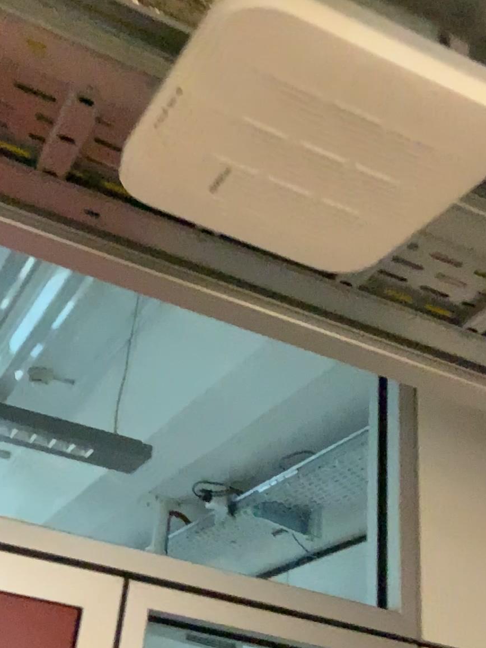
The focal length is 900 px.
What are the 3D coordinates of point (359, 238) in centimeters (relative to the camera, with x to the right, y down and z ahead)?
(9, -6, 68)

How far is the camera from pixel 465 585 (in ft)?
4.82

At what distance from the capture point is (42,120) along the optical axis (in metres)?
0.73

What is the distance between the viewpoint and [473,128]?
1.87 feet

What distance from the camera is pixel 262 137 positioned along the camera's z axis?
23.2 inches

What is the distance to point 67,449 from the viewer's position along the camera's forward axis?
2.33 meters

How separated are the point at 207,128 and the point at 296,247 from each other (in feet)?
0.48

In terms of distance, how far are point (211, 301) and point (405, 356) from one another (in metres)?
0.23

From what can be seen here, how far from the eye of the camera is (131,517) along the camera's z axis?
12.2ft

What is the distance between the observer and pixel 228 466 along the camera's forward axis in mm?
3321

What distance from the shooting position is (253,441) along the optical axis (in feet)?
10.0

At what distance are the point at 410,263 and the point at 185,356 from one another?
1.92 m

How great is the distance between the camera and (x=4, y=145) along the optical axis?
2.50 ft

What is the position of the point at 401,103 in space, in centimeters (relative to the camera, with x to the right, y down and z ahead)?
(10, -14, 55)

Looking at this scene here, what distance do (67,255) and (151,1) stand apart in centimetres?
25

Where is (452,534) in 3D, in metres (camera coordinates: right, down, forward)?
(0.34, 0.35, 1.50)

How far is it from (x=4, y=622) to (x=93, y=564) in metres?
0.14
